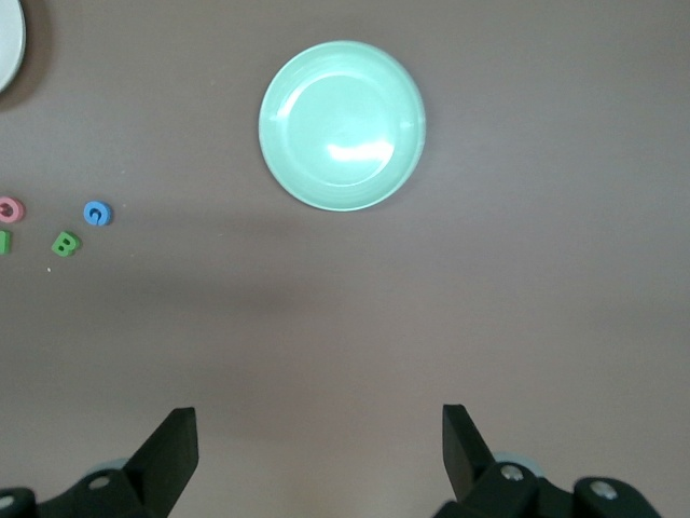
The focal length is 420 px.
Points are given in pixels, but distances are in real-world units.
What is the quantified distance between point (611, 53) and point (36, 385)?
0.89 metres

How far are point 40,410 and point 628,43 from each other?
927mm

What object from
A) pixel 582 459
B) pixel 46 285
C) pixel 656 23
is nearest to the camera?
pixel 656 23

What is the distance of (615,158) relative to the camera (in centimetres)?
52.8

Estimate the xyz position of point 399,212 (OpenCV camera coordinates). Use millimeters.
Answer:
(67, -63, 542)

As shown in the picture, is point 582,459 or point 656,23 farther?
point 582,459

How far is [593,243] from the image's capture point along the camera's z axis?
0.55 m

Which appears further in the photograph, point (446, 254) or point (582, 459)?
point (582, 459)

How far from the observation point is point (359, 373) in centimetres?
58.3

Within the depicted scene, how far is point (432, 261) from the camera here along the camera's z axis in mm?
553

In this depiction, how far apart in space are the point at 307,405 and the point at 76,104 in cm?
49.9

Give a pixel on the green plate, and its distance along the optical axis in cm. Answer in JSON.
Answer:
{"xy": [343, 125], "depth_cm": 51.9}

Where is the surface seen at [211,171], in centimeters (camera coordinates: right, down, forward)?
(-17.4, -11.5, 53.5)

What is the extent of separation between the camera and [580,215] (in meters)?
0.54

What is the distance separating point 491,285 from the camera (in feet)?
1.83

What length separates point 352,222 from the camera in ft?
1.79

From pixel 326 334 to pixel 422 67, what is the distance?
0.36 m

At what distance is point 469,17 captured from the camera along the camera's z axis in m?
0.50
